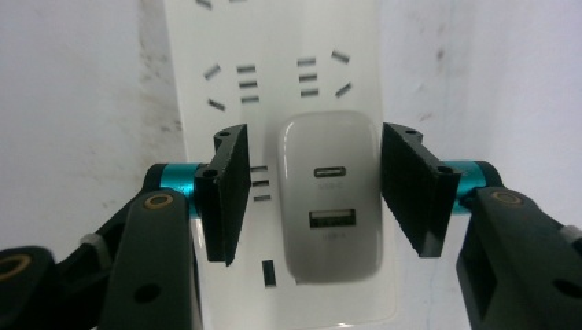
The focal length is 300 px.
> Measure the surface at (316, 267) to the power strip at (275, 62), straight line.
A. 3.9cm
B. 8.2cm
B
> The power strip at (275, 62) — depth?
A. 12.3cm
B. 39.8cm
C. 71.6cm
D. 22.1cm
A
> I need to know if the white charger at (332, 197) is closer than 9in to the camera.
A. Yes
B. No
A
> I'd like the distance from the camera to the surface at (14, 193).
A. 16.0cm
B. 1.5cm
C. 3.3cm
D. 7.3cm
A
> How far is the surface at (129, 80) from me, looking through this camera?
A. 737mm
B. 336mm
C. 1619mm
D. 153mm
D
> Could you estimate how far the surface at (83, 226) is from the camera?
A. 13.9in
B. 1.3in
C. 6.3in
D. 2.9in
C
